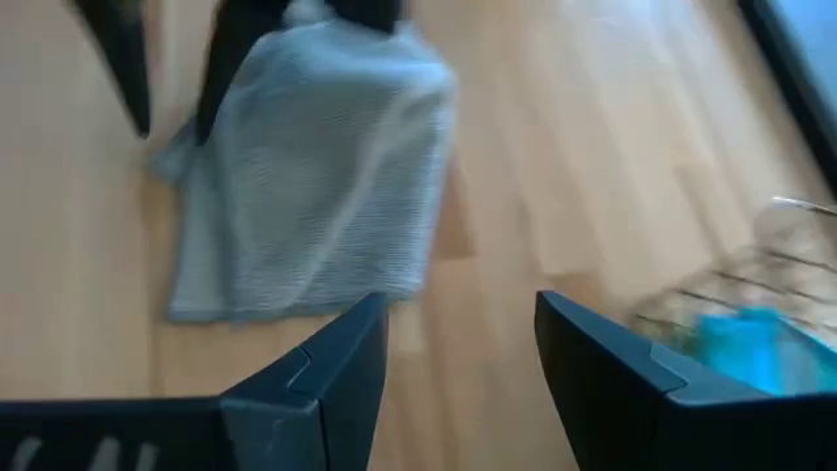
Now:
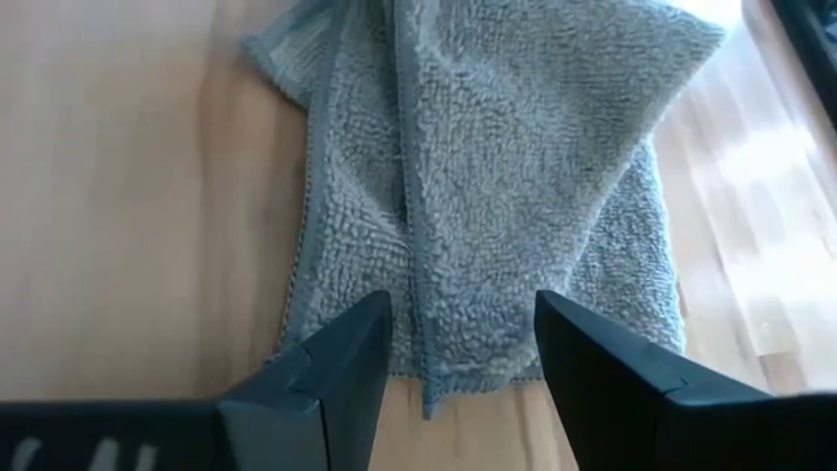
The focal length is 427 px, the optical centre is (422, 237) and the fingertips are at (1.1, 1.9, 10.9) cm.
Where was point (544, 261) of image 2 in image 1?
[306, 251]
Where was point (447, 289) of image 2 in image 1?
[246, 272]
